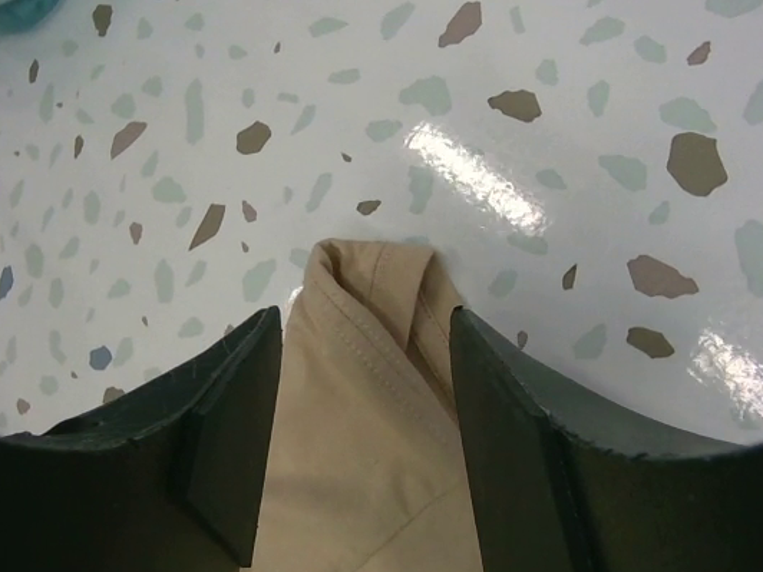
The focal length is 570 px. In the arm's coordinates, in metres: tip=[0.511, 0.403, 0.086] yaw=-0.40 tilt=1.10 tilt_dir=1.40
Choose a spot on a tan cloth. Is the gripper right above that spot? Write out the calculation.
Tan cloth: at (365, 505)
Where the gripper would land: (431, 331)
Offset right in the picture ≈ -0.025 m
Offset up in the picture ≈ -0.062 m
Picture right, in the arm's axes = (cos(yaw), sin(yaw)) = (cos(-0.40), sin(-0.40)) = (0.921, -0.389)
Picture up, in the arm's axes = (-sin(yaw), cos(yaw)) = (0.389, 0.921)
Move = offset right × picture right + offset up × picture up = -0.025 × (0.921, -0.389) + (-0.062) × (0.389, 0.921) = (-0.047, -0.047) m
Target = tip + move = (0.511, 0.403) + (-0.047, -0.047) = (0.464, 0.356) m
Distance to move = √((-0.047)² + (-0.047)²) = 0.066 m
Lined up (within 0.02 m)? 0.066 ≥ 0.02, so no
